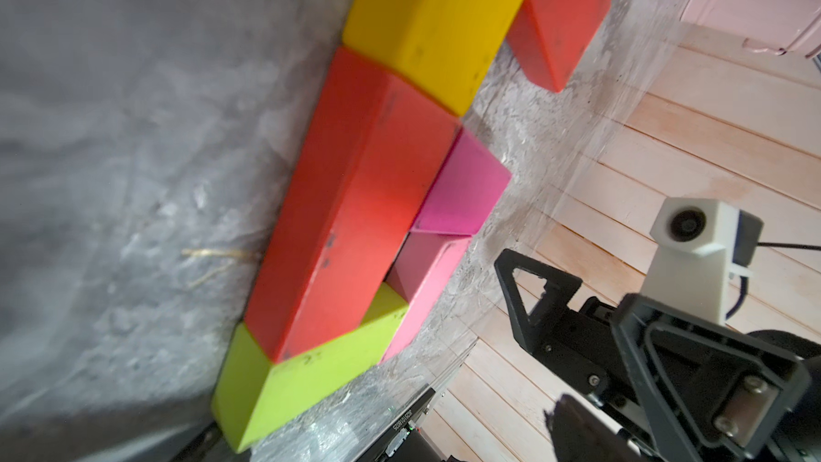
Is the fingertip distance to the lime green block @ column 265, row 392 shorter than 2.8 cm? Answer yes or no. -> no
